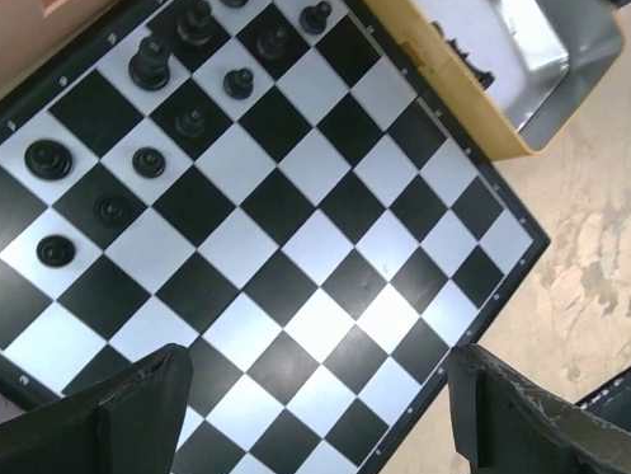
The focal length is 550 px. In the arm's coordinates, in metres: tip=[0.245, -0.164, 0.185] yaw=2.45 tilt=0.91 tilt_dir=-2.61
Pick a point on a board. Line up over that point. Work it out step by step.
Board: at (325, 245)
Spot straight below the gripper: (220, 313)
Offset right in the picture: about 0.059 m
Offset up in the picture: about 0.037 m
Picture right, in the arm's axes = (cos(yaw), sin(yaw)) = (cos(2.45), sin(2.45)) = (-0.770, 0.638)
Picture up, in the arm's axes = (-sin(yaw), cos(yaw)) = (-0.638, -0.770)
Move = offset right * picture right + offset up * picture up = 0.059 * (-0.770, 0.638) + 0.037 * (-0.638, -0.770) = (-0.069, 0.009) m
Goal = tip + move = (0.245, -0.164) + (-0.069, 0.009) = (0.176, -0.155) m
Length of the move = sqrt((-0.069)^2 + 0.009^2) = 0.070 m
Lined up before moving (within 0.02 m)? 0.070 >= 0.02, so no
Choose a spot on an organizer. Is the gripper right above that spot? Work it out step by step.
Organizer: at (4, 36)
Spot straight below the gripper: (220, 313)
Offset right in the picture: about -0.094 m
Offset up in the picture: about 0.115 m
Picture right, in the arm's axes = (cos(yaw), sin(yaw)) = (cos(2.45), sin(2.45)) = (-0.770, 0.638)
Picture up, in the arm's axes = (-sin(yaw), cos(yaw)) = (-0.638, -0.770)
Move = offset right * picture right + offset up * picture up = -0.094 * (-0.770, 0.638) + 0.115 * (-0.638, -0.770) = (-0.001, -0.149) m
Goal = tip + move = (0.245, -0.164) + (-0.001, -0.149) = (0.244, -0.313) m
Length of the move = sqrt((-0.001)^2 + (-0.149)^2) = 0.149 m
Lined up (within 0.02 m)? 0.149 >= 0.02, so no
